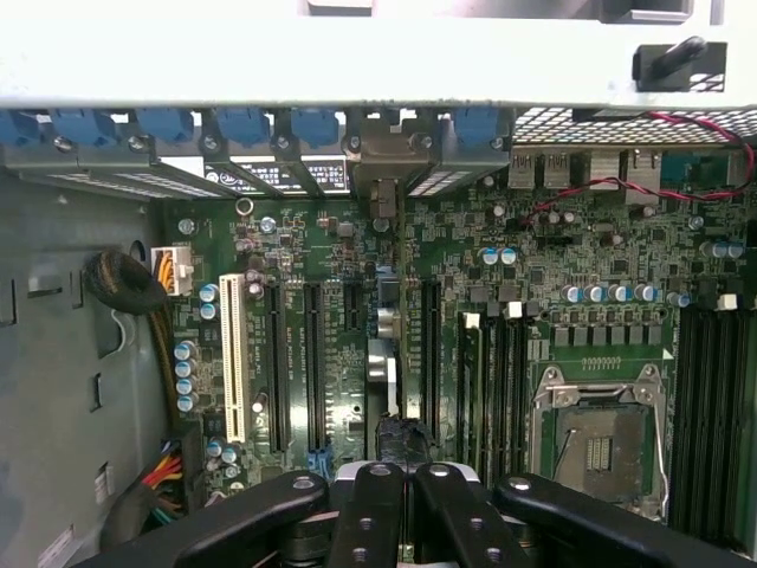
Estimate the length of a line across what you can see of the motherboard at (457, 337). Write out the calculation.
Real span ≈ 31.3 cm
Edges: (174, 318), (746, 357)
Span in the image = √((746 - 174)² + (357 - 318)²) = 573 px
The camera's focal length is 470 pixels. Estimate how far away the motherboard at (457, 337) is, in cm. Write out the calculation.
Depth = focal length · real span / span in the image = 470 · 31.3 / 573 = 25.7 cm
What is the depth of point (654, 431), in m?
0.259
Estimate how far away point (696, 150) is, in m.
0.214
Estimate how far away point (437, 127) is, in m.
0.131
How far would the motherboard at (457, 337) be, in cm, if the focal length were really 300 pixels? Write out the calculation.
Depth = focal length · real span / span in the image = 300 · 31.3 / 573 = 16.4 cm
